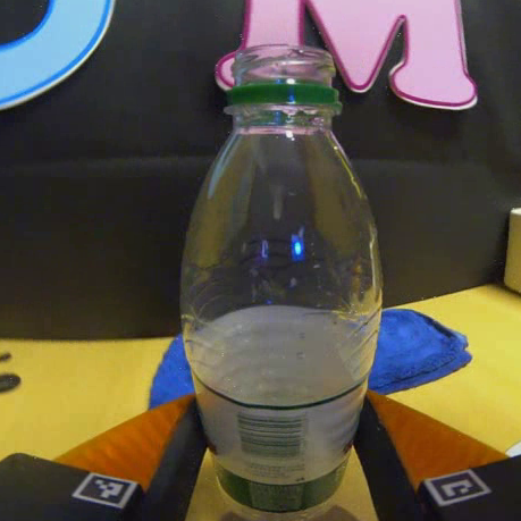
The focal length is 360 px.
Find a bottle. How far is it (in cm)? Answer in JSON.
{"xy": [282, 254], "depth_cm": 8.6}
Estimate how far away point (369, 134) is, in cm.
40.1
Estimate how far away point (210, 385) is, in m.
0.095
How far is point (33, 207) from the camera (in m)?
0.332
